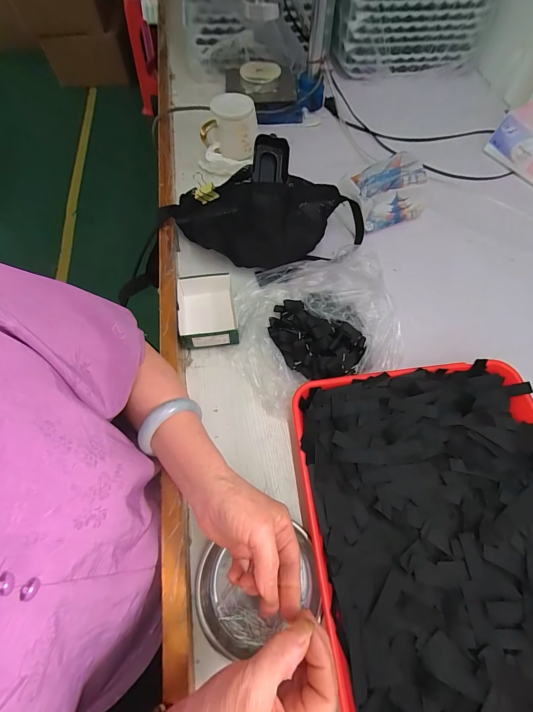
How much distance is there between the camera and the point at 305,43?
700mm

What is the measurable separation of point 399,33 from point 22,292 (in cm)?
94.0

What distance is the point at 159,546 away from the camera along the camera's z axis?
33.6 centimetres

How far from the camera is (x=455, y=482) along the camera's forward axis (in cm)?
35.2

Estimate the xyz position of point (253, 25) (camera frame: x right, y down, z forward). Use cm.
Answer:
(-2.6, -63.6, 60.6)

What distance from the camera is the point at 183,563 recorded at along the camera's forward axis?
12.89 inches

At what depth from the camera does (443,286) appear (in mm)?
516

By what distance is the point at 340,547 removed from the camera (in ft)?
1.109

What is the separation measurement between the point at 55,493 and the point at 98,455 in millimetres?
42

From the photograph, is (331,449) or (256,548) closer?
(256,548)

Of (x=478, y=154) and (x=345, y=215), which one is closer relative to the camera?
(x=345, y=215)

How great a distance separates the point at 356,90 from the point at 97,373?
0.945m

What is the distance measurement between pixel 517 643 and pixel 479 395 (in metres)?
0.249

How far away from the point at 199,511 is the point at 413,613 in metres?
0.235

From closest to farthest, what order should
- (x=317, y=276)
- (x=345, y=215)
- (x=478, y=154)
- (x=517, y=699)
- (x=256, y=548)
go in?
(x=256, y=548) < (x=517, y=699) < (x=317, y=276) < (x=345, y=215) < (x=478, y=154)

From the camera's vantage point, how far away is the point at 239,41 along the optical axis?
67.8cm

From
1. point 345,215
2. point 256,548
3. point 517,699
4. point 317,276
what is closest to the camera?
point 256,548

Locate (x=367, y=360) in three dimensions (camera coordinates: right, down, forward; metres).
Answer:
(0.136, 0.007, 0.424)

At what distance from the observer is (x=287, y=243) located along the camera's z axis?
1.626 feet

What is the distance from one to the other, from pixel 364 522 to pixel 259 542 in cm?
14.7

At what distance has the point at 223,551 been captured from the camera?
1.161 ft

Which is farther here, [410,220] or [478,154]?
[478,154]

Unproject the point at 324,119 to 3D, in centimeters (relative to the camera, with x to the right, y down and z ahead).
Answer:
(13.0, -52.5, 70.0)
